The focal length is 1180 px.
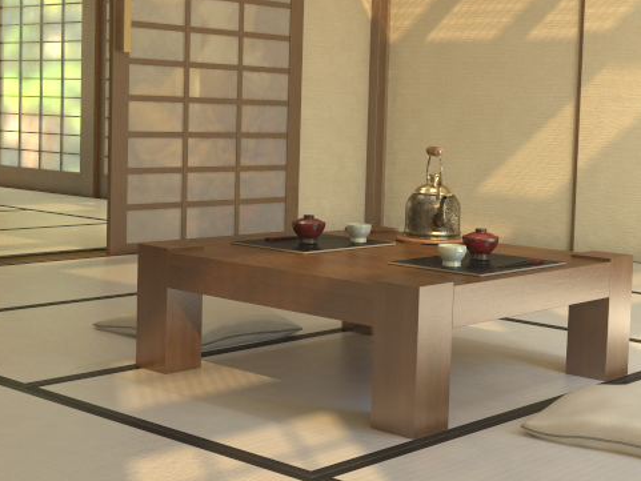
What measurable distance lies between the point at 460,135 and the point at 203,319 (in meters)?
3.56

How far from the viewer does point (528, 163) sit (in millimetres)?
6644

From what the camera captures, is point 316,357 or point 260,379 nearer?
point 260,379

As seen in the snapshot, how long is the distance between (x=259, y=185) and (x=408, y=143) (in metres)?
1.16

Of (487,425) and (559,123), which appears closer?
(487,425)

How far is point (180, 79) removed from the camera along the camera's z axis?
19.8 feet

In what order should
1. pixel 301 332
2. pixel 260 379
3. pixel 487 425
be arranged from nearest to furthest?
pixel 487 425, pixel 260 379, pixel 301 332

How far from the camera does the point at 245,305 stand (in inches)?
155

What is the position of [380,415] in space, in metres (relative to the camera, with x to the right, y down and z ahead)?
(0.14, 0.40, 2.75)

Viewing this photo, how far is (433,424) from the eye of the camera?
8.99 feet

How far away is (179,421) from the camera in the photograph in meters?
2.79

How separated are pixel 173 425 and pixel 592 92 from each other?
164 inches

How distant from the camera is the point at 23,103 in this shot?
9987 mm

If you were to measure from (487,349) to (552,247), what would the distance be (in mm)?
2962

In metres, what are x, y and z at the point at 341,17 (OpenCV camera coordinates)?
(0.13, -1.33, 7.03)

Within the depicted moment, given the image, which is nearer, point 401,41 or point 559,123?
point 559,123

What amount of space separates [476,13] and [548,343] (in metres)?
3.39

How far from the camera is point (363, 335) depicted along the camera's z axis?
3917mm

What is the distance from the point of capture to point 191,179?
6162 millimetres

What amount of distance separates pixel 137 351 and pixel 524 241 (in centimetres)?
375

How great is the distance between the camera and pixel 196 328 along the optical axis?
3342mm

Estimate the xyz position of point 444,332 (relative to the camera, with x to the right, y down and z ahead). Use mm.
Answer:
(287, 213, 2737)

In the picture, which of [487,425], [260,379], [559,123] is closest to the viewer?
[487,425]
